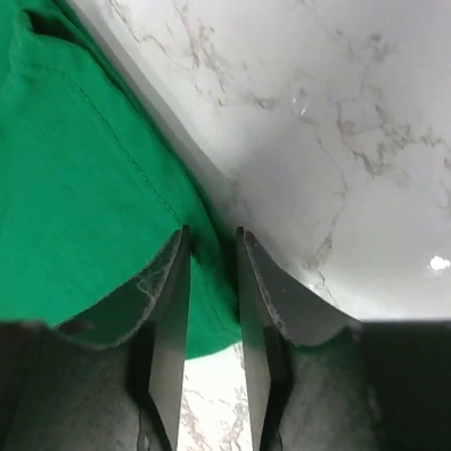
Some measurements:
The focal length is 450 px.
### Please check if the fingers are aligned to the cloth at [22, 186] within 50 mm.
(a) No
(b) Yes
(a)

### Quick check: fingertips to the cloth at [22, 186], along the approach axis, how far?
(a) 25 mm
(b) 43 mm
(b)

